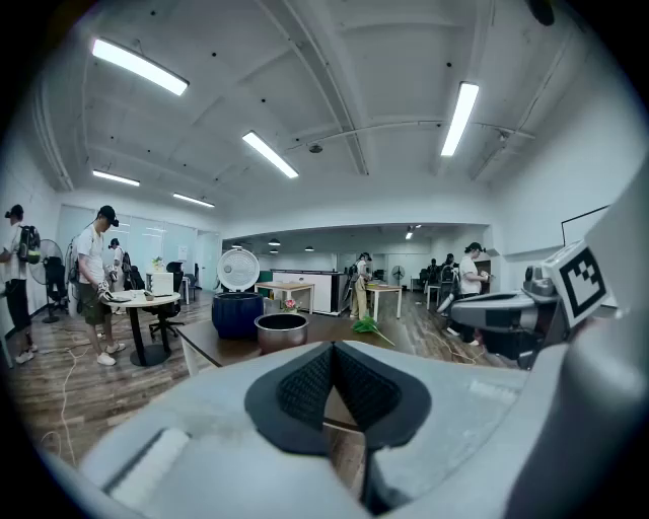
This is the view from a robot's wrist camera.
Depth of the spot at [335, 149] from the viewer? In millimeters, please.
It's 2681mm away.
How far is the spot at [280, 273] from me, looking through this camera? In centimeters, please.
Approximately 388.0cm.
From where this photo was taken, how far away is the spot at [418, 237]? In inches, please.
Roughly 197.2in from the viewpoint.
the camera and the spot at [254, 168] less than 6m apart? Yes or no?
Yes.
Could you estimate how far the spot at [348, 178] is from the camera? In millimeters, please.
Approximately 3369mm.
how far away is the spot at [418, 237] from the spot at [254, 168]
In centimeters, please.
~561.1cm
